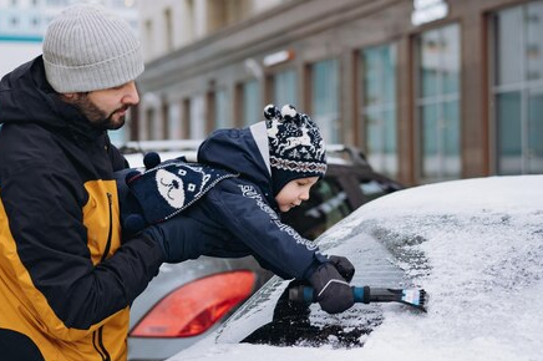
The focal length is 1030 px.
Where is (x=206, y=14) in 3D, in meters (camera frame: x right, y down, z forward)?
(-2.32, -5.91, 36.68)

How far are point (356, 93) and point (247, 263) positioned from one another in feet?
70.5

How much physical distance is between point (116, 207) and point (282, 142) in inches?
19.9

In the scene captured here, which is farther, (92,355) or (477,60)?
(477,60)

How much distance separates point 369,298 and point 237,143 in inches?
22.5

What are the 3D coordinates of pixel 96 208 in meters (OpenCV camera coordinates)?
(-0.44, 0.07, 2.59)

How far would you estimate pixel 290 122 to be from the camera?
2.91 meters

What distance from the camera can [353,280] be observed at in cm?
297

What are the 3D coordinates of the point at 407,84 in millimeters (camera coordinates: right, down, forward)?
(3047, -2156, 23111)

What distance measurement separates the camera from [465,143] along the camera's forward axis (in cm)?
2097

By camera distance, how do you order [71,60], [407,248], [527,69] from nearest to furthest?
[71,60], [407,248], [527,69]

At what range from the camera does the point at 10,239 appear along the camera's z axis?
7.97 feet

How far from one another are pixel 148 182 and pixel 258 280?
5.46 ft

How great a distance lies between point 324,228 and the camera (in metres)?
5.54

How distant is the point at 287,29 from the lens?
29143mm

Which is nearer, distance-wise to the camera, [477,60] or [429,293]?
[429,293]

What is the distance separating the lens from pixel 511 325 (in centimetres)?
251

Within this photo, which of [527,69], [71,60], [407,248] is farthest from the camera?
[527,69]

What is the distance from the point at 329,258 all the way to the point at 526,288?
1.70 ft

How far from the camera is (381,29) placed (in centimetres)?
2394

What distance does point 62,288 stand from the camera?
2.41 meters

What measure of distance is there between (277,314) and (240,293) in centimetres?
145

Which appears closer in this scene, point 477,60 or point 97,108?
point 97,108
